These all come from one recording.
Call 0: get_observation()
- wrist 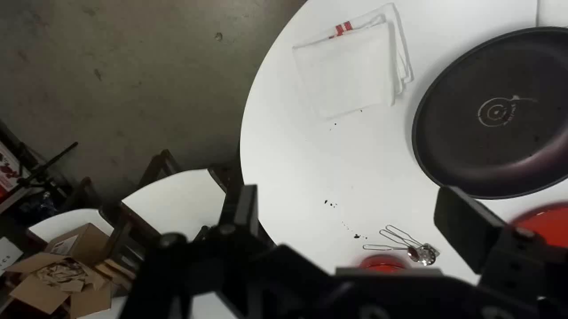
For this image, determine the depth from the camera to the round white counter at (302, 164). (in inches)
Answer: 28.1 inches
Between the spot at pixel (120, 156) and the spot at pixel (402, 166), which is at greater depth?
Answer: The spot at pixel (120, 156)
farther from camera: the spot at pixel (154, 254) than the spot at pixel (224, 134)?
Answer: No
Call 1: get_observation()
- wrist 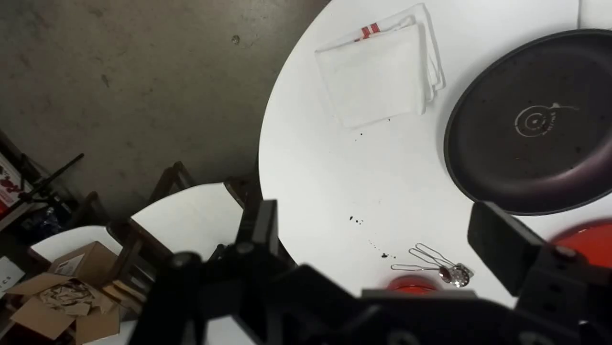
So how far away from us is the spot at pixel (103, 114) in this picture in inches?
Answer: 61.4 inches
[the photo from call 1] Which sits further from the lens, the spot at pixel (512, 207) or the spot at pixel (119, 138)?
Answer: The spot at pixel (119, 138)
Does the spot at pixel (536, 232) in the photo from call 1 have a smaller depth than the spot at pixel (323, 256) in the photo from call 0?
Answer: Yes
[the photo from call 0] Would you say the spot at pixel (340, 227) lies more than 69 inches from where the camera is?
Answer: No
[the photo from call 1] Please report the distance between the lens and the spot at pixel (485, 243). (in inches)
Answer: 5.8 inches
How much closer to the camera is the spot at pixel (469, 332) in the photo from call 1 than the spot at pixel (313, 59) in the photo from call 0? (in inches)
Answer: 19.2 inches
